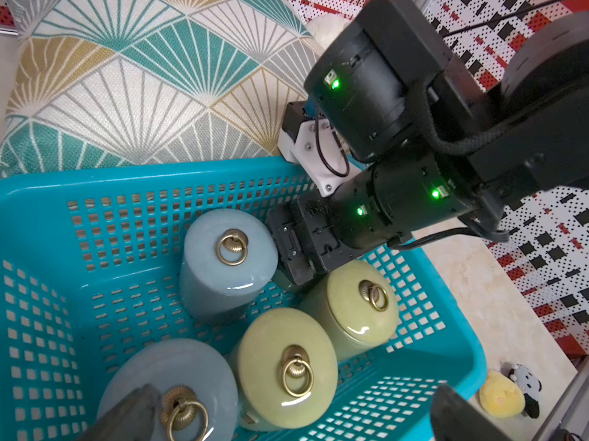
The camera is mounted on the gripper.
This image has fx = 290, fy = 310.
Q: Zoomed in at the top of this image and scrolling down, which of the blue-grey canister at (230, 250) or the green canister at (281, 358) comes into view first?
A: the blue-grey canister
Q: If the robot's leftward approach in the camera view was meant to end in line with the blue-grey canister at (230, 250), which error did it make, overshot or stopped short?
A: stopped short
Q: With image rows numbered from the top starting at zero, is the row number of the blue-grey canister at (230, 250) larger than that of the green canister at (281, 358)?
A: no
